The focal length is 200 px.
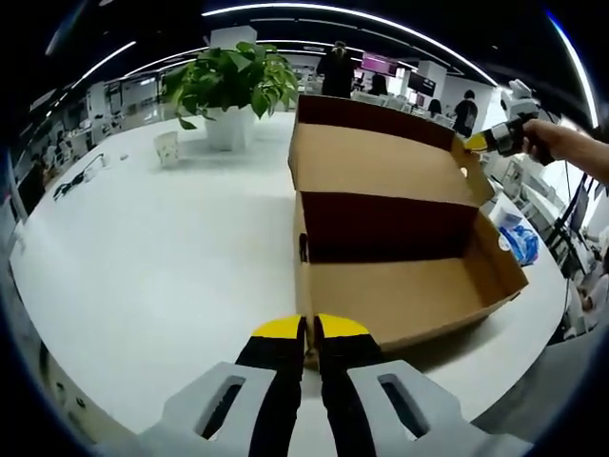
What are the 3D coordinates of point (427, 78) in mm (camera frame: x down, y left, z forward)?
(-2746, -2157, 2504)

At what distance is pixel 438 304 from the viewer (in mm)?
189

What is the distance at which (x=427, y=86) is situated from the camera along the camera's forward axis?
2.602 m

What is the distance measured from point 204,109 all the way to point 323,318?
0.478 m

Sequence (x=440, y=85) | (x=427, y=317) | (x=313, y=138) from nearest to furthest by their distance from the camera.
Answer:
(x=427, y=317) < (x=313, y=138) < (x=440, y=85)

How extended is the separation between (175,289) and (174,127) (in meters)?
0.906

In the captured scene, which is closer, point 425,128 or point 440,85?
point 425,128

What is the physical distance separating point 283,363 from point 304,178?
18.4 cm

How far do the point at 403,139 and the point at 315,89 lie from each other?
115.03 inches

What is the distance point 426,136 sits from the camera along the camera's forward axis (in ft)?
0.944

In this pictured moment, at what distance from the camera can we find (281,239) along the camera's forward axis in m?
0.273

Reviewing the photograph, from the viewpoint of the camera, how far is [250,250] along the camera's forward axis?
25.2cm

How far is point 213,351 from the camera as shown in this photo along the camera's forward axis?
15.1cm

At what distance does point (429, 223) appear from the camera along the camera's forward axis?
22.7 centimetres

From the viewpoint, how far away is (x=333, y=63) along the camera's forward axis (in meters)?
1.979

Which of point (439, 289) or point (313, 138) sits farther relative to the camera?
point (313, 138)

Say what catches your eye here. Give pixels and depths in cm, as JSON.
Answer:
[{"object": "potted plant", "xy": [233, 87], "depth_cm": 33.5}, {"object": "hinged lid", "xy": [381, 167], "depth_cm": 23.4}, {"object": "white table", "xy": [162, 276], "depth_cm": 19.9}, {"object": "small white cup", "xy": [167, 149], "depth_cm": 37.4}, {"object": "brown cardboard shoe box", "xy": [409, 287], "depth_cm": 20.6}]

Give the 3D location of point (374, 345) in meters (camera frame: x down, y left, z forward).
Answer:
(0.052, -0.027, 0.074)
